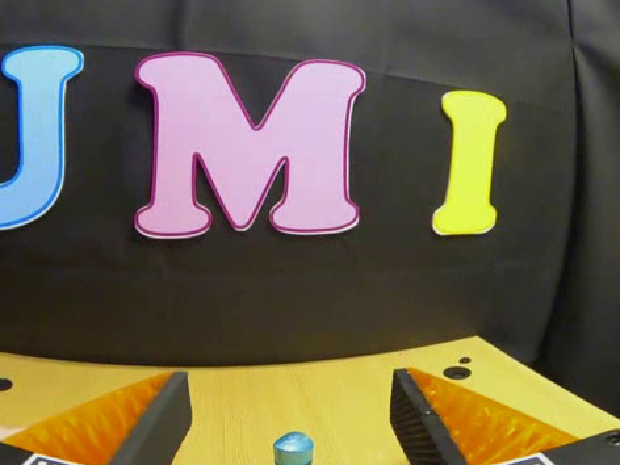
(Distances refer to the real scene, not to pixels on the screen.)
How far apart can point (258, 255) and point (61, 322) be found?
39.3cm

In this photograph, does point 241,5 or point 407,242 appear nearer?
point 241,5

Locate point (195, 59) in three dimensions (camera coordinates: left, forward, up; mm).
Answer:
(176, 581, 294)

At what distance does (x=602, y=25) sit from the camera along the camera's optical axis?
71.5 centimetres

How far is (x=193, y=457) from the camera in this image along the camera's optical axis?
1.673 ft

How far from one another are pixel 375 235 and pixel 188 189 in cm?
33.1

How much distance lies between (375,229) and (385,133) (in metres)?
0.190

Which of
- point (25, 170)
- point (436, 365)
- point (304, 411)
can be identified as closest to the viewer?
point (25, 170)

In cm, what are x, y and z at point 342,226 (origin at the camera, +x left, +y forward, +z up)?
(-5.3, 71.1, 1.1)

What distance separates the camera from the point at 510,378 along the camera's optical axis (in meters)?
0.708

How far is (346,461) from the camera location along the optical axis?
520 mm

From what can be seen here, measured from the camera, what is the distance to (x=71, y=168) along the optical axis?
57.1 cm

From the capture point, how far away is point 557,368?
919mm

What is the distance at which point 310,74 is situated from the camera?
62.9cm

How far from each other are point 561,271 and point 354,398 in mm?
608

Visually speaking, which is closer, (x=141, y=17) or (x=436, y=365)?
(x=141, y=17)

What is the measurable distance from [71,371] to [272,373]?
0.394 meters

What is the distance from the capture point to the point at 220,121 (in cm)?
61.5

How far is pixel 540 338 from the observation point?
94.1 centimetres

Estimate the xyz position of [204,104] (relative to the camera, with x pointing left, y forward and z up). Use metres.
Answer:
(0.161, 0.602, 0.217)

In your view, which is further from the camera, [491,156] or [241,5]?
[491,156]

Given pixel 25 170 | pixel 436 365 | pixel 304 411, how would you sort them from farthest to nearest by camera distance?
pixel 436 365
pixel 304 411
pixel 25 170

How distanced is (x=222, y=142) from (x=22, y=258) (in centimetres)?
40.9
